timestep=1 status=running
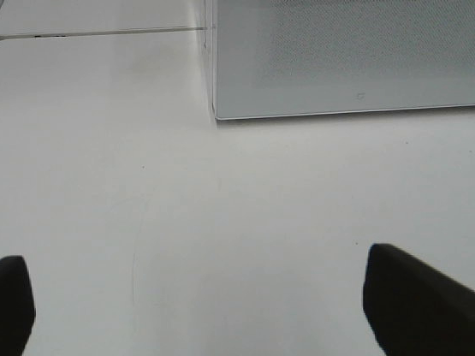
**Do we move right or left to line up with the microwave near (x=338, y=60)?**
My answer: right.

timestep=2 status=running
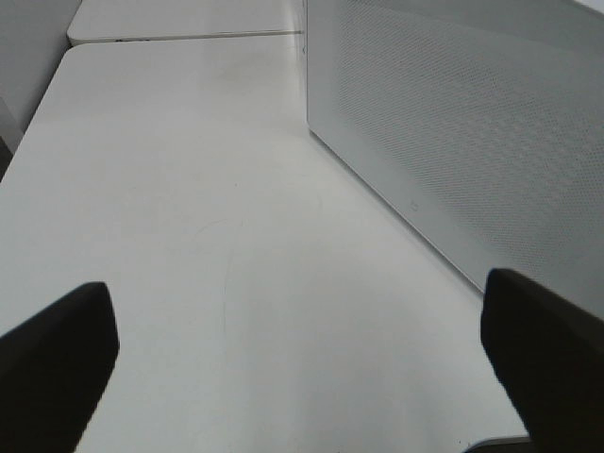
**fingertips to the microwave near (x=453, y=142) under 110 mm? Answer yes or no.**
no

